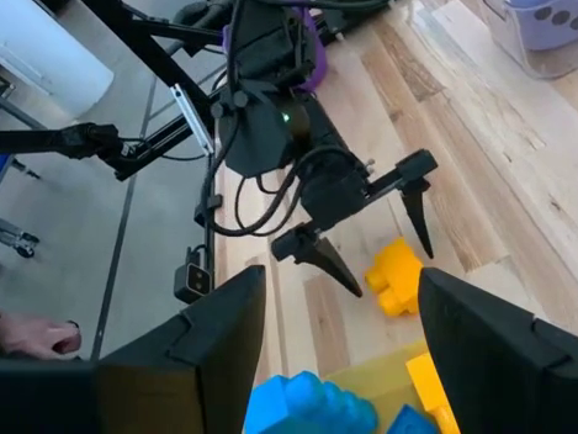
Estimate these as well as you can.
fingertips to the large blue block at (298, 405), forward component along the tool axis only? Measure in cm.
11.7 cm
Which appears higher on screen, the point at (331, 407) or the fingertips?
the fingertips
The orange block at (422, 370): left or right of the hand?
right
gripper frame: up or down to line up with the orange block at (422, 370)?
down
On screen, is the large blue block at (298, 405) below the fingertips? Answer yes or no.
yes
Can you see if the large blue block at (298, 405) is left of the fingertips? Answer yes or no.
yes
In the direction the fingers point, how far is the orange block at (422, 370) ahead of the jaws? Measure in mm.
148 mm
